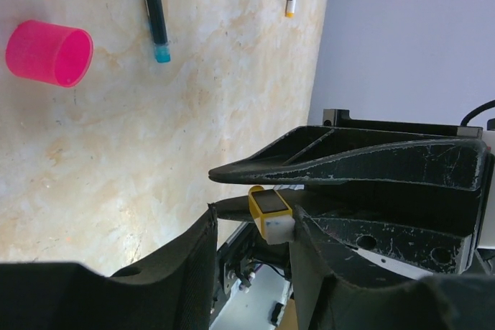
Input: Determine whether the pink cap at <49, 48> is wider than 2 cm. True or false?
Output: True.
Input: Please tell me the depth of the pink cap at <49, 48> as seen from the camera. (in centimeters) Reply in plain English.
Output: Around 12.4 cm.
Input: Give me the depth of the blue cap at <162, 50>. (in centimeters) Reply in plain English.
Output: About 20.7 cm.
